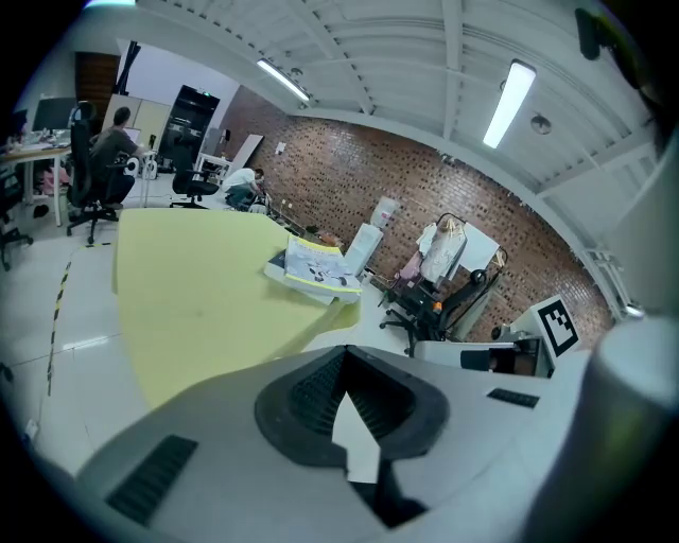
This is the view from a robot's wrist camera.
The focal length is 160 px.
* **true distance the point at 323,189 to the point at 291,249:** 302.3 cm
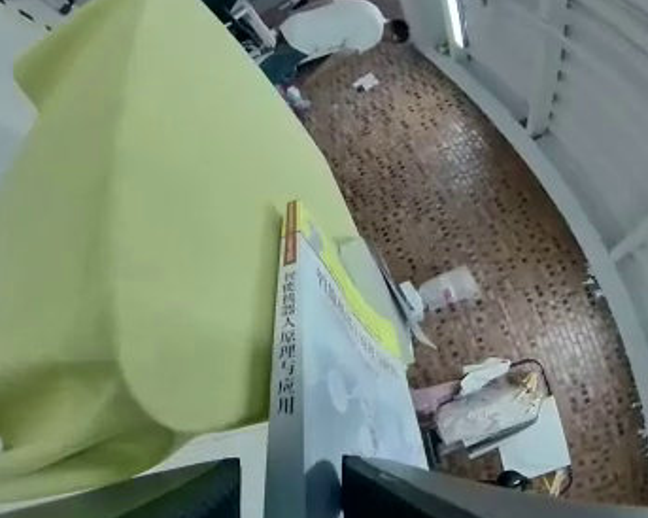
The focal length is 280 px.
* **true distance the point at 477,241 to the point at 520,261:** 45.5 cm
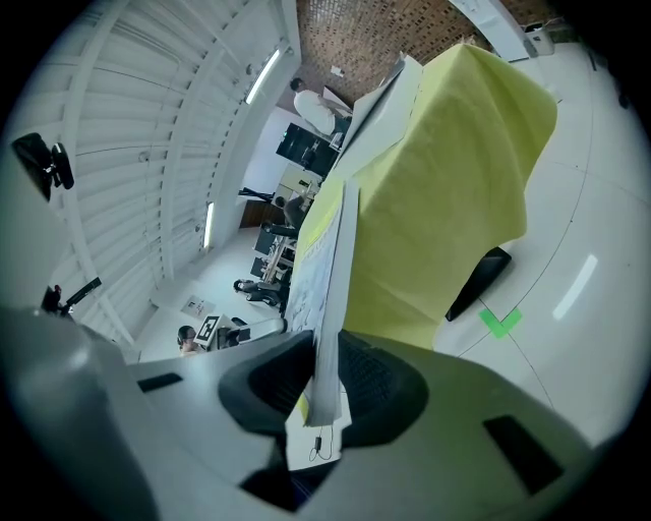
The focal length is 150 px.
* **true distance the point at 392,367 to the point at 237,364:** 7.3 cm
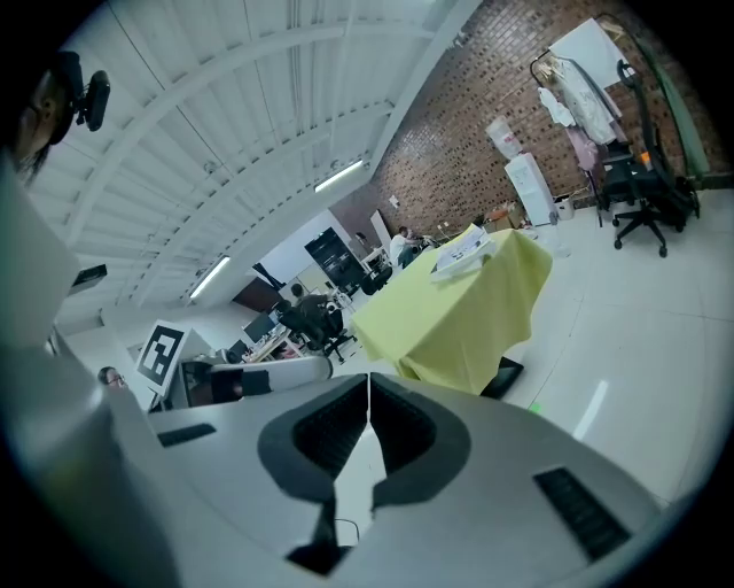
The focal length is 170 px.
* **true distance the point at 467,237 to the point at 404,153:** 362.7 cm
